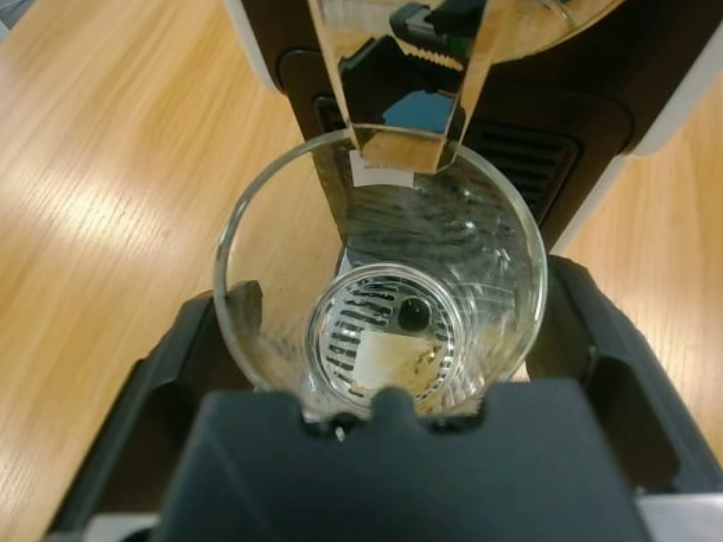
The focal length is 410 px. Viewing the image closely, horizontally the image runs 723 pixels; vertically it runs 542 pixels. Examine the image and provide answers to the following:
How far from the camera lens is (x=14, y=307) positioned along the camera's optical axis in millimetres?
233

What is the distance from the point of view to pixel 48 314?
22.9cm

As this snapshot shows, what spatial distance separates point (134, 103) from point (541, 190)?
0.277 metres

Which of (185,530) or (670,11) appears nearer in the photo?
(185,530)

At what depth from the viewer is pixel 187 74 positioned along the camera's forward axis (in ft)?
0.966

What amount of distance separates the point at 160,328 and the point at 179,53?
0.657 ft

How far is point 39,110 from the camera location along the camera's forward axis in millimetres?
297

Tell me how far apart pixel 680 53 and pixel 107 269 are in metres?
0.258

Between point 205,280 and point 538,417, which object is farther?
point 205,280

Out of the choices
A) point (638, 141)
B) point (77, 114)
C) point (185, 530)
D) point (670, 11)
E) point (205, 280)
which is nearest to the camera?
point (185, 530)

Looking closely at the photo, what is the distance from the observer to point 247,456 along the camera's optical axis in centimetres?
5.0

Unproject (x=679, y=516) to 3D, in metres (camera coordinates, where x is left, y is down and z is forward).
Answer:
(-0.037, 0.028, 0.043)

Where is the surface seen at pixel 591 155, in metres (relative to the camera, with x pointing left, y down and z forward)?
(-0.056, -0.028, 0.100)

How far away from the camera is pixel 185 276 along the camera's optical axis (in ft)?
0.749

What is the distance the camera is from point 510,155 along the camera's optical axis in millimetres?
108

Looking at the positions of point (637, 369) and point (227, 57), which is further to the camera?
point (227, 57)

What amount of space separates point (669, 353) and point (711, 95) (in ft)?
0.548

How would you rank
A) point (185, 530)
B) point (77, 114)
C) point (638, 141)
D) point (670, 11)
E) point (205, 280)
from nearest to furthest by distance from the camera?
1. point (185, 530)
2. point (670, 11)
3. point (638, 141)
4. point (205, 280)
5. point (77, 114)

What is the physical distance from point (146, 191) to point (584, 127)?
0.788 feet

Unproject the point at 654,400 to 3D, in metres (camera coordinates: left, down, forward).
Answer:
(-0.049, 0.022, 0.066)

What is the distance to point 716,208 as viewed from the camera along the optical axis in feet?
0.686

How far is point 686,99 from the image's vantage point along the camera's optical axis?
82 millimetres
